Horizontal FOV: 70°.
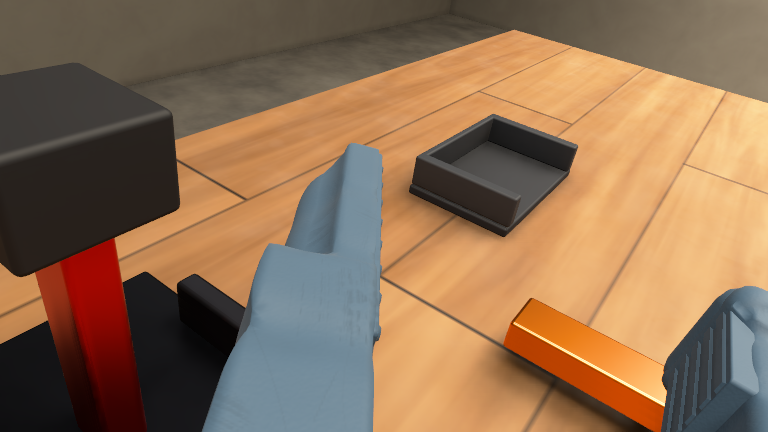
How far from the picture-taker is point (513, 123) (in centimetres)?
50.1

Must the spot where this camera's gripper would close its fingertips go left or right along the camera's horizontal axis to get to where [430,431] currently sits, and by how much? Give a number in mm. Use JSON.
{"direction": "right", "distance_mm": 26}

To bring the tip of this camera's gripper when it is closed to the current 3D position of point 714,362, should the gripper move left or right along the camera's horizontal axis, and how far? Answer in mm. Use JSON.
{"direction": "right", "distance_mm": 79}

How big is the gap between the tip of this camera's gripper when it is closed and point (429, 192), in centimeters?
27.7

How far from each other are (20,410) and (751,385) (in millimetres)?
210

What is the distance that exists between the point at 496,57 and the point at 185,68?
2239 mm

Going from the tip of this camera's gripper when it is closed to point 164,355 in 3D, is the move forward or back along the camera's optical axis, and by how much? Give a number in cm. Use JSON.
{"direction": "forward", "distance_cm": 5.8}

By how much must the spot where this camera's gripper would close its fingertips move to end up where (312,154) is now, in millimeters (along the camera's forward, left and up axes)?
(318, 57, 49)

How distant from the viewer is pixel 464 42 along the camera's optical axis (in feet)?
12.64

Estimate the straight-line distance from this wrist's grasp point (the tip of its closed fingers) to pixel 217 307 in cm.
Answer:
8.9

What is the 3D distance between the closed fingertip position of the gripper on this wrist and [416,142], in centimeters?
37.3

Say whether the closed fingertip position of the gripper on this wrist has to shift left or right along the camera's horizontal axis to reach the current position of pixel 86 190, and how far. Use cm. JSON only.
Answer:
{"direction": "left", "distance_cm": 5.9}

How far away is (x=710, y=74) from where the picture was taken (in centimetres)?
363.3

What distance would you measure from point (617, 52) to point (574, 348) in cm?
416.6

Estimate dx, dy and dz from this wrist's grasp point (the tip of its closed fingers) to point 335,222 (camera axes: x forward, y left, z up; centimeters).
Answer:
(-4.3, 0.5, -0.5)

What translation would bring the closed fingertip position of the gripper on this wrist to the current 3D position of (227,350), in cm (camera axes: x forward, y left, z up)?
(5.9, 5.6, -5.6)

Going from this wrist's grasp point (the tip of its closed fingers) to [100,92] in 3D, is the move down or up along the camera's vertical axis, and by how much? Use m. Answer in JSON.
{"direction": "up", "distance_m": 0.025}

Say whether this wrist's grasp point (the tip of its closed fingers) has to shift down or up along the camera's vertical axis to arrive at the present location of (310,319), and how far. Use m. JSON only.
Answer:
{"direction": "down", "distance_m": 0.019}

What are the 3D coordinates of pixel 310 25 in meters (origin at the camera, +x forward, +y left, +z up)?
(3.256, 0.440, 1.140)

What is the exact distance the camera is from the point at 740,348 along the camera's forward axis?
119mm
